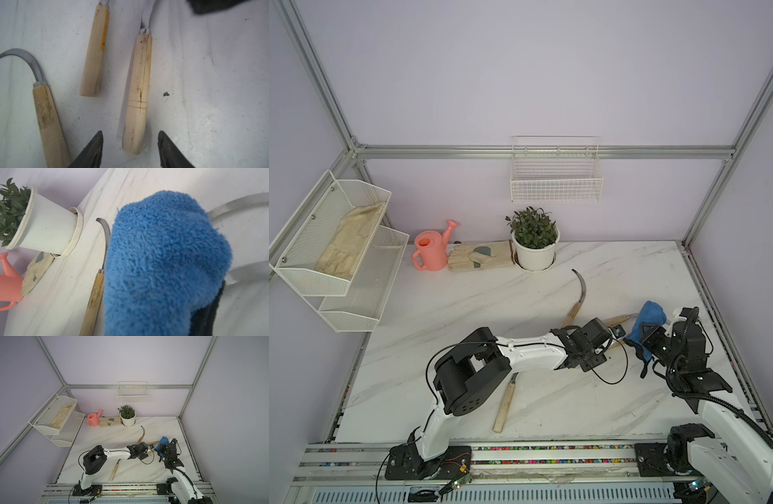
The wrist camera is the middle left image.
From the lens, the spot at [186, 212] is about 72 mm away.
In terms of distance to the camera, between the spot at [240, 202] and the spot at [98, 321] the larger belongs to the spot at [98, 321].
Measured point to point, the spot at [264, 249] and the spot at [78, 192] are 537 mm apart.
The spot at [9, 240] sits 398 mm from the camera.
